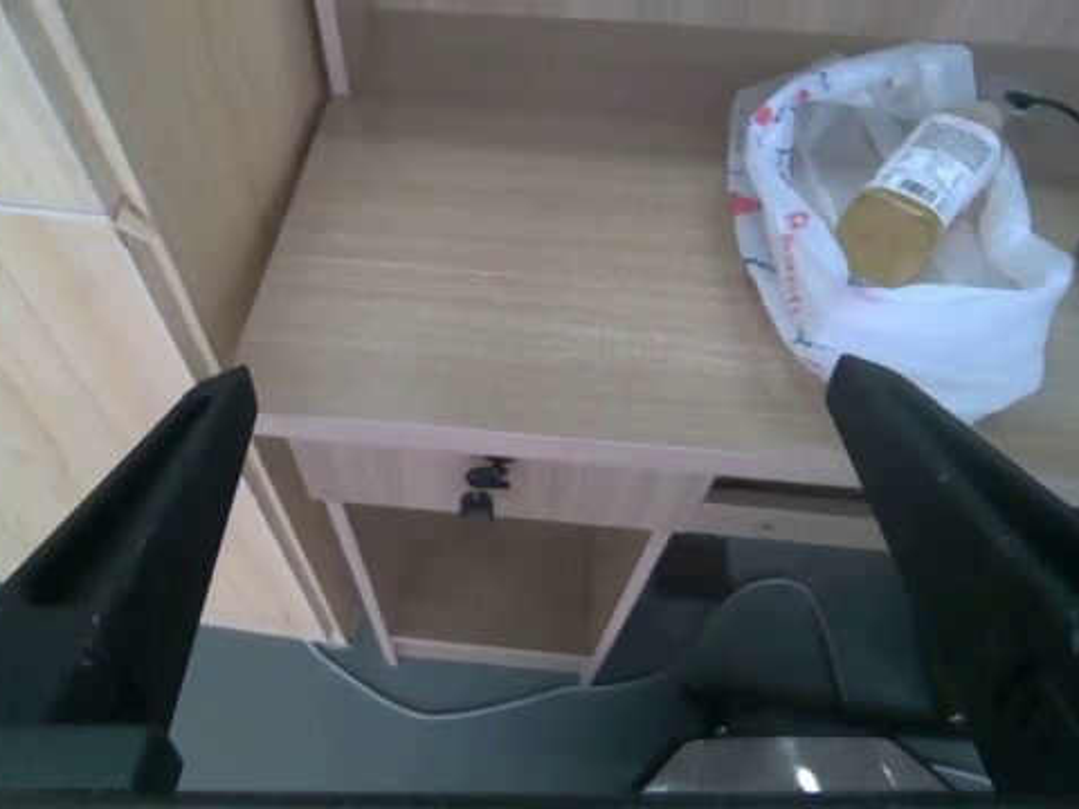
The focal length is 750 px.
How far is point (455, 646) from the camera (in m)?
0.990
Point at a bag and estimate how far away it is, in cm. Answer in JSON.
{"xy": [951, 329], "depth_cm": 40.1}
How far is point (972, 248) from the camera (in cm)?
53.4
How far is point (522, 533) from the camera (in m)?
1.071
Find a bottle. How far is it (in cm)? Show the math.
Position in the image: (927, 183)
Endpoints: (886, 163), (954, 214)
Apparent span = sqrt((954 - 886)**2 + (214 - 163)**2) = 85 px
Real span ~ 5.6 cm
Depth = focal length * real span / apparent span = 750 * 5.6 / 85 = 49.4 cm
